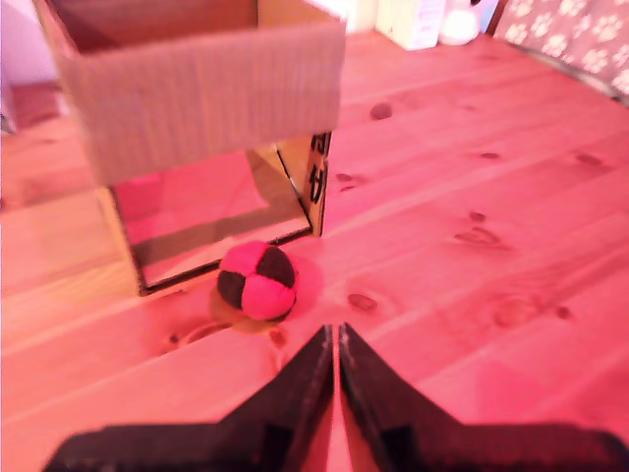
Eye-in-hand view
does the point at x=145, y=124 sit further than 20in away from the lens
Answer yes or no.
no
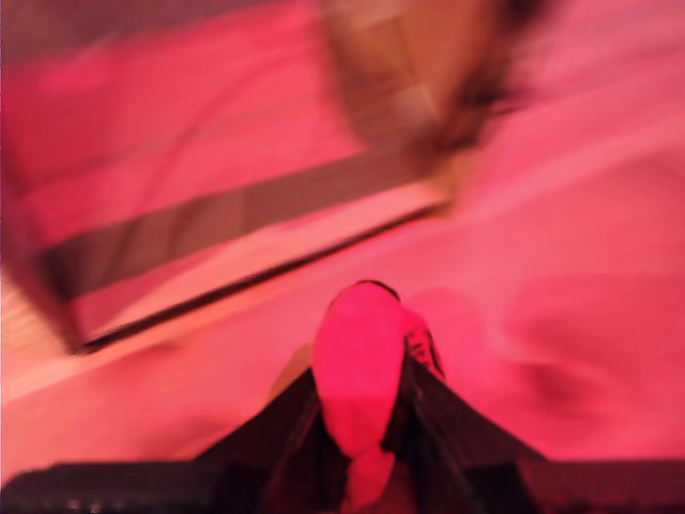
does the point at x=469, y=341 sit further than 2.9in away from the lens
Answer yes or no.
yes
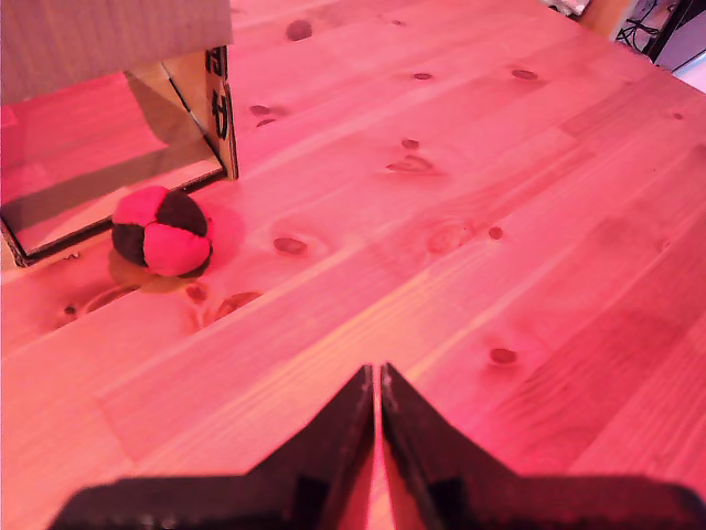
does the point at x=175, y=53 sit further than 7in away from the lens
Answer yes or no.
yes
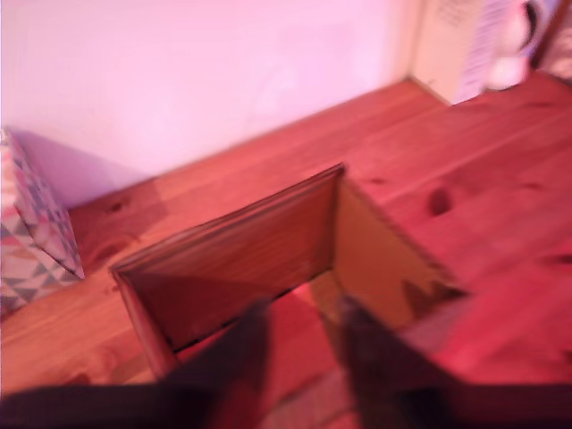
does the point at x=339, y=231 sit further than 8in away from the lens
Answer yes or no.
yes
